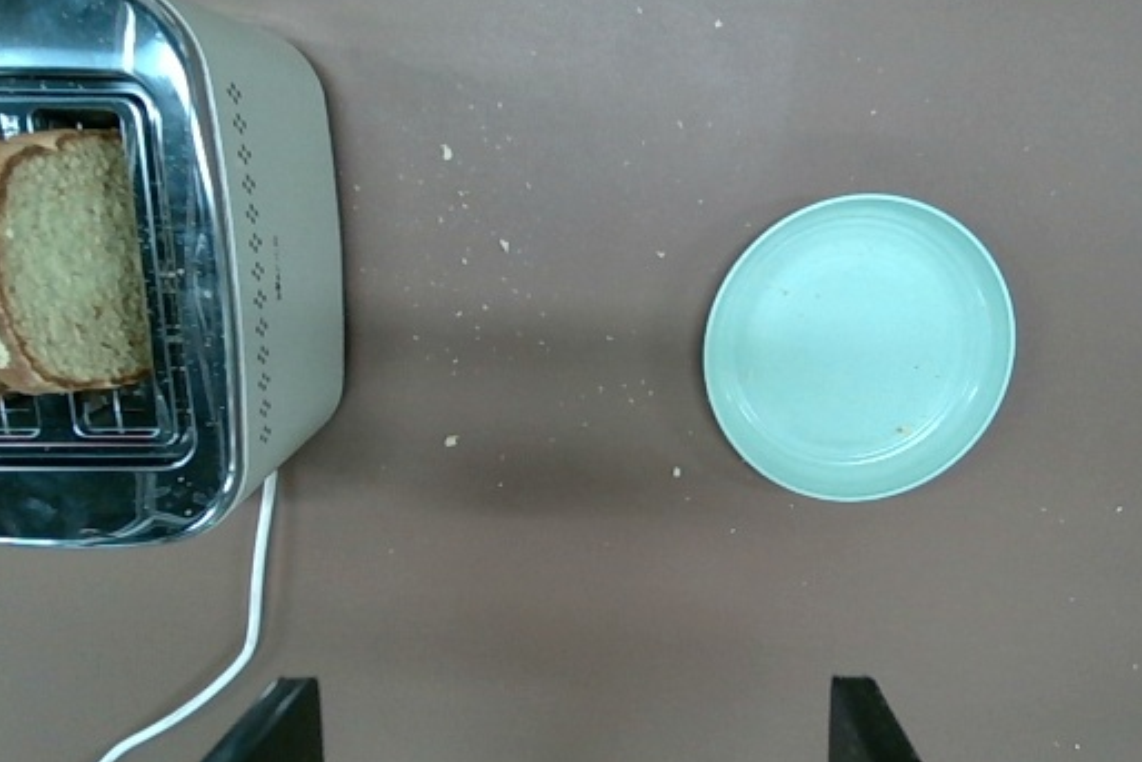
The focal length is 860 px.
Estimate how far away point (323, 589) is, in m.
0.595
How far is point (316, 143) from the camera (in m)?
0.485
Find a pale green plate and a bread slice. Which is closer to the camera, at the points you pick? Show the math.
Pale green plate: at (860, 327), depth ~ 55.8 cm
Bread slice: at (41, 216), depth ~ 33.3 cm
Comparison: 33.3 < 55.8
Answer: bread slice
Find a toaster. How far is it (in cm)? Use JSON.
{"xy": [32, 43], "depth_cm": 33.8}
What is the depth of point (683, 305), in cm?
55.6
